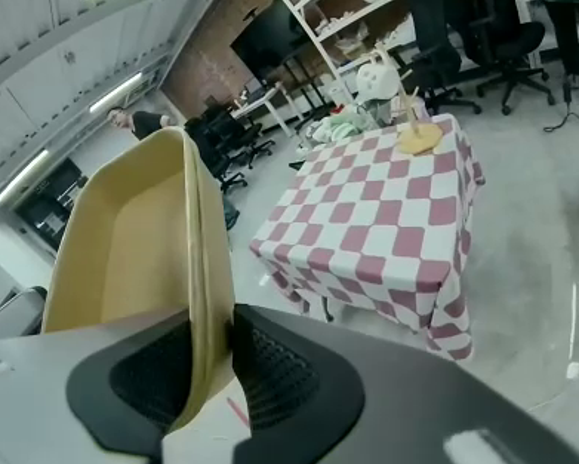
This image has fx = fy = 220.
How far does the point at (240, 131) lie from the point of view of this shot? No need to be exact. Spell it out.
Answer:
Three hundred forty-one centimetres.
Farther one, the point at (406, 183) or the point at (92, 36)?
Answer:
The point at (92, 36).
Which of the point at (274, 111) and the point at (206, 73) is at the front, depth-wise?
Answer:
The point at (274, 111).
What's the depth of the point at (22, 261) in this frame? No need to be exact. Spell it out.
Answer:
One hundred ninety-eight centimetres.
